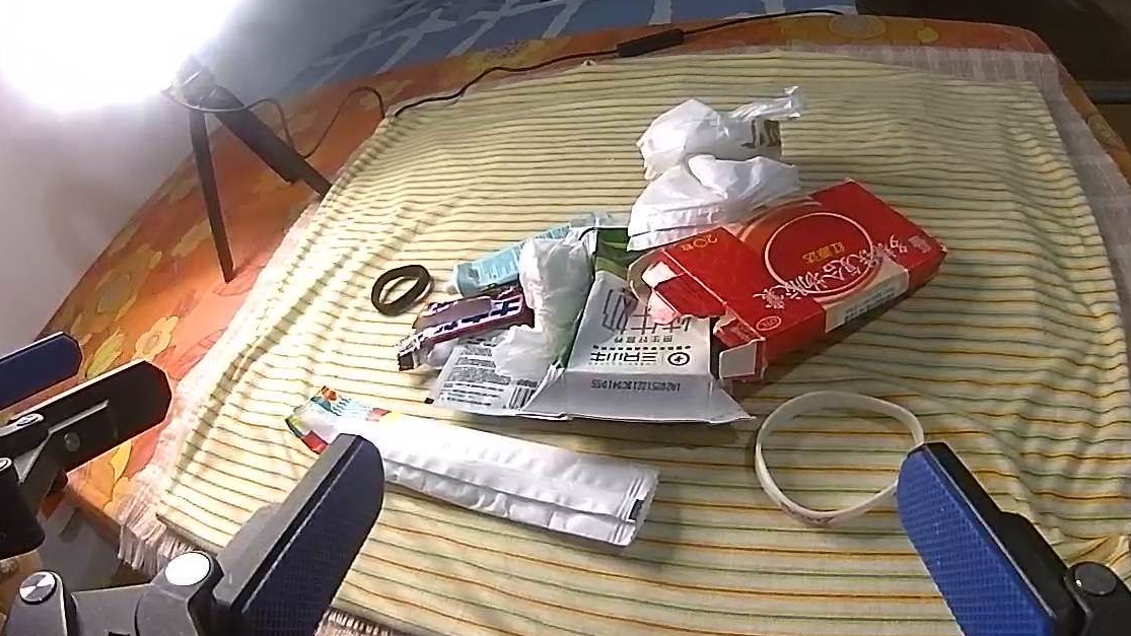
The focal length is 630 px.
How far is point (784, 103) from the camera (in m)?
0.345
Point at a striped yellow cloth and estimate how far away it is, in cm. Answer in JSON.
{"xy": [1005, 351], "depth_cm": 26.7}
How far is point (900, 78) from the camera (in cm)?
46.4
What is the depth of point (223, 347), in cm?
39.7
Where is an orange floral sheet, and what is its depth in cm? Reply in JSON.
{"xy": [154, 296], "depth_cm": 50.9}
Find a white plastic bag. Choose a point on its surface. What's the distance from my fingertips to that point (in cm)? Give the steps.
Where the fingertips would meet: pixel (642, 429), depth ≈ 12.9 cm
White plastic bag: pixel (707, 191), depth ≈ 33.0 cm
Forward = object depth - fingertip depth = 33.0 - 12.9 = 20.1 cm
Right of the fingertips ≈ 3.6 cm
Down from the fingertips ≈ -7.2 cm
Distance = √(forward² + right² + down²) = √(20.1² + 3.6² + (-7.2)²) = 21.7 cm
